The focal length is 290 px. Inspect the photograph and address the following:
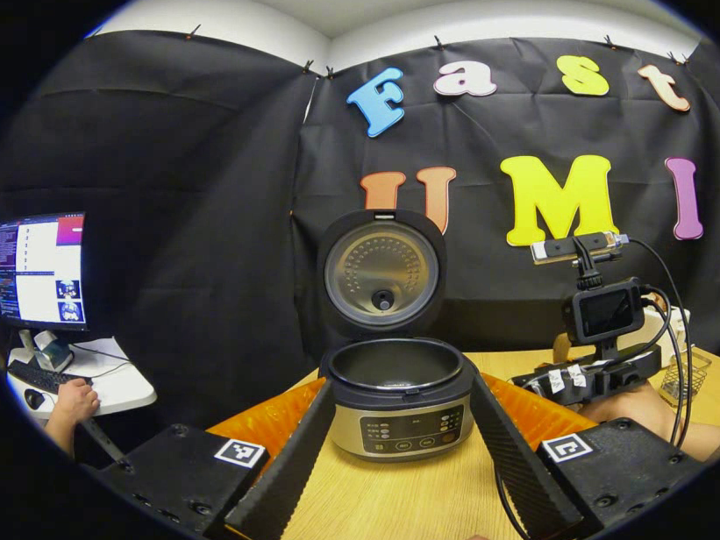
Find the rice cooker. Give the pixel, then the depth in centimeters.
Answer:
(399, 402), 25.6 centimeters

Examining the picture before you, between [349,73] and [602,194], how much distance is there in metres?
1.10

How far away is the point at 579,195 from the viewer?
0.53 metres

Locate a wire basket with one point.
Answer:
(685,376)

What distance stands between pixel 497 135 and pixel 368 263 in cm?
60.2

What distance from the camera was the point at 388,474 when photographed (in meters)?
0.27

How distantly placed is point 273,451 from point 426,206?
30.83 inches

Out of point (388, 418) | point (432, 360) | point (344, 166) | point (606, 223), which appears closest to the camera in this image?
point (388, 418)

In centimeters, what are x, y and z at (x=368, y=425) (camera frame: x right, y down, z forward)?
(0.2, 19.0, 25.6)

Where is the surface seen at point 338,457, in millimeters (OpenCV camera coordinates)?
(-43, 300, 311)

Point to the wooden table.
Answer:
(388, 507)

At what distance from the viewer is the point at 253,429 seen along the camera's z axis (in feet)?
0.29

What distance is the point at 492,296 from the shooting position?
0.68 metres

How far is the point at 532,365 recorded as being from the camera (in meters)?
0.54

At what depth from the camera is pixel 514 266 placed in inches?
25.61

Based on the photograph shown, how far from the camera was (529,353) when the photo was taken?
0.62 m

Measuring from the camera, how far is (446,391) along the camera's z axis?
0.884 ft

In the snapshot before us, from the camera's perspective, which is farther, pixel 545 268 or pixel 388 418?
pixel 545 268

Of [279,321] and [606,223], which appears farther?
[279,321]

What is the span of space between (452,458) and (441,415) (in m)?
0.12
